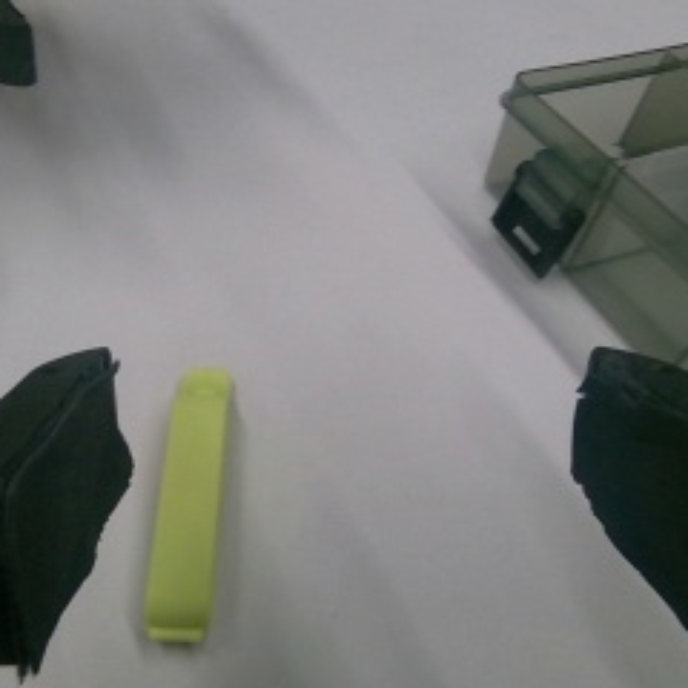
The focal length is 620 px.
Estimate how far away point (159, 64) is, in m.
0.270
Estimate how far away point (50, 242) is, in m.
0.199
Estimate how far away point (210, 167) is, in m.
0.227
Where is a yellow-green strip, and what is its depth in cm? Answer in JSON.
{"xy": [179, 594], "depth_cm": 12.5}
